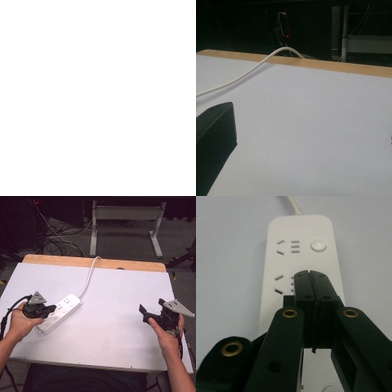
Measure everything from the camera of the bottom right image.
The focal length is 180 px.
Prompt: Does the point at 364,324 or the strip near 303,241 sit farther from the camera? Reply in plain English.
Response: That's the strip near 303,241.

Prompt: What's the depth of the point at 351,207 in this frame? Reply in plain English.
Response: I'd say 24.9 centimetres.

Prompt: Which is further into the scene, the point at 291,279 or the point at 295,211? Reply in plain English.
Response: My answer is the point at 295,211.

